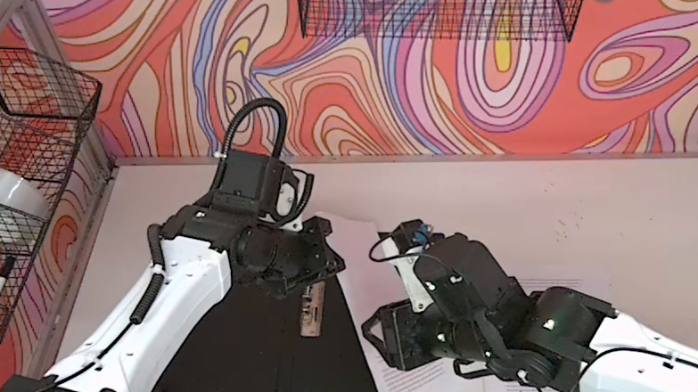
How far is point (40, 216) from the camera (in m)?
0.728
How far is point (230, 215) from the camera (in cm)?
62.8
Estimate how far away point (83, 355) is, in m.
0.480
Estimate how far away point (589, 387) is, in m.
0.528
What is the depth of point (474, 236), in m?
1.127
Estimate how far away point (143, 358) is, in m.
0.492
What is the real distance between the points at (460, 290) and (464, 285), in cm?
0.9
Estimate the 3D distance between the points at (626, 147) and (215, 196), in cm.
88.6
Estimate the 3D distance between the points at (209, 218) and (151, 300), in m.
0.117
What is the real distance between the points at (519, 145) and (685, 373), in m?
0.817
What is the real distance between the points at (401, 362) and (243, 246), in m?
0.194
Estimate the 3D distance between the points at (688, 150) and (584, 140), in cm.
21.6
